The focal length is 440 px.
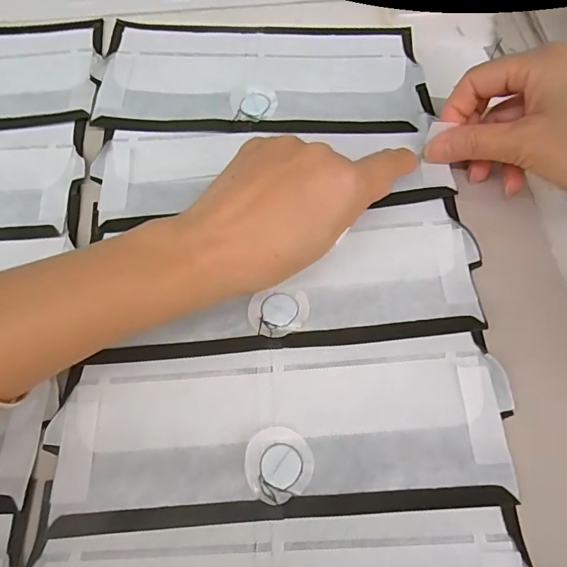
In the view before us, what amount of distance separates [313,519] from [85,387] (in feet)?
0.467

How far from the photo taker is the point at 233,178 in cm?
22.9

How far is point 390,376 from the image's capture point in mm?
244

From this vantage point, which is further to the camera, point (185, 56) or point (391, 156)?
point (185, 56)

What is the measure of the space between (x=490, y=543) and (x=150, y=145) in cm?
31.2

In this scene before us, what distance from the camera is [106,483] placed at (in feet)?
0.737

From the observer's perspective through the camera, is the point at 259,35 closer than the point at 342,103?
No

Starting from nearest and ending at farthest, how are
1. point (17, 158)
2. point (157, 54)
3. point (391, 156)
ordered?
point (391, 156) < point (17, 158) < point (157, 54)

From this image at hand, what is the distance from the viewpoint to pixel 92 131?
31.4 centimetres

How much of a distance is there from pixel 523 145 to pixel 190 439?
0.819 feet

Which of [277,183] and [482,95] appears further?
[482,95]

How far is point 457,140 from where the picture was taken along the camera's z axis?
0.275 meters

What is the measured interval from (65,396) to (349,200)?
0.188 metres

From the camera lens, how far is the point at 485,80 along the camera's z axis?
0.863ft

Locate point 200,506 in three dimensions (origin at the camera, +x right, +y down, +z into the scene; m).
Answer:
(-0.042, 0.112, 0.220)

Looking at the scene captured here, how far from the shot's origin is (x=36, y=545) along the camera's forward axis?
0.704 ft

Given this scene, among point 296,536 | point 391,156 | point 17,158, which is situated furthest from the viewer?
point 17,158

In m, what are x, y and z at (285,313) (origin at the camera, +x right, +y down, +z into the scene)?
(0.001, 0.018, 0.257)

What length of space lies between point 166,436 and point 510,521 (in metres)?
0.179

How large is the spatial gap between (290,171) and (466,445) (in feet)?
0.552

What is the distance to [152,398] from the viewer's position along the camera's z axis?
0.804 feet

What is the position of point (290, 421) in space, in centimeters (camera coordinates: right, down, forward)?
(0.4, 7.5, 23.8)

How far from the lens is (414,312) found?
0.257 meters
